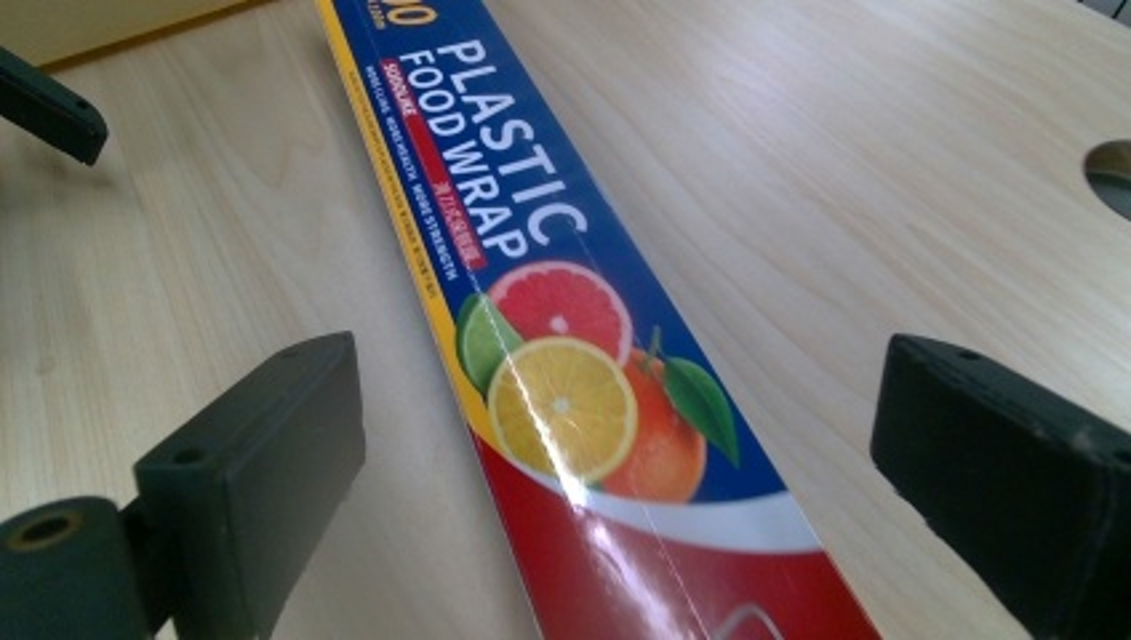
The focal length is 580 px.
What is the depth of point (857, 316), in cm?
18.5
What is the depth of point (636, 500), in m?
0.108
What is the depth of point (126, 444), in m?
0.168
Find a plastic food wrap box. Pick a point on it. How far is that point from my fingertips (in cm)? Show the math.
Where the fingertips would meet: at (610, 353), depth ≈ 11.2 cm
Plastic food wrap box: at (665, 545), depth ≈ 10.4 cm
Ahead = object depth − fingertip depth = 10.4 − 11.2 = -0.8 cm
Right of the fingertips ≈ 0.9 cm
Down from the fingertips ≈ 3.4 cm
Distance = √(ahead² + right² + down²) = √((-0.8)² + 0.9² + 3.4²) = 3.6 cm
